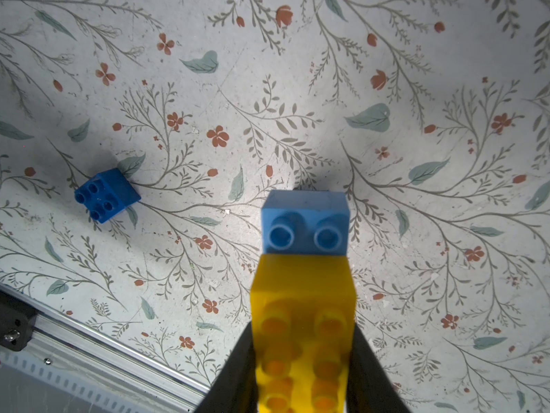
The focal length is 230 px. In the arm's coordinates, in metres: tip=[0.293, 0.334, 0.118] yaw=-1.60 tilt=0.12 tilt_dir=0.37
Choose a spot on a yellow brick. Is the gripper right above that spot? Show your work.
Yellow brick: at (301, 290)
Spot straight below the gripper: (306, 334)
Error right in the picture ≈ -0.001 m
Error up in the picture ≈ 0.033 m
Picture right, in the arm's axes = (cos(yaw), sin(yaw)) = (cos(-1.60), sin(-1.60)) = (-0.029, -1.000)
Picture up, in the arm's axes = (-sin(yaw), cos(yaw)) = (1.000, -0.029)
Move = error right × picture right + error up × picture up = -0.001 × (-0.029, -1.000) + 0.033 × (1.000, -0.029) = (0.033, 0.000) m
Goal = tip + move = (0.293, 0.334) + (0.033, 0.000) = (0.326, 0.334) m
Length of the move = √(0.033² + 0.000²) = 0.033 m
Lined up (within 0.02 m)? 0.033 ≥ 0.02, so no
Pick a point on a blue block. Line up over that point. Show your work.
Blue block: at (304, 217)
Spot straight below the gripper: (306, 334)
Error right in the picture ≈ -0.001 m
Error up in the picture ≈ 0.046 m
Picture right, in the arm's axes = (cos(yaw), sin(yaw)) = (cos(-1.60), sin(-1.60)) = (-0.029, -1.000)
Picture up, in the arm's axes = (-sin(yaw), cos(yaw)) = (1.000, -0.029)
Move = error right × picture right + error up × picture up = -0.001 × (-0.029, -1.000) + 0.046 × (1.000, -0.029) = (0.046, 0.000) m
Goal = tip + move = (0.293, 0.334) + (0.046, 0.000) = (0.339, 0.334) m
Length of the move = √(0.046² + 0.000²) = 0.046 m
Lined up before the move (within 0.02 m)? 0.046 ≥ 0.02, so no
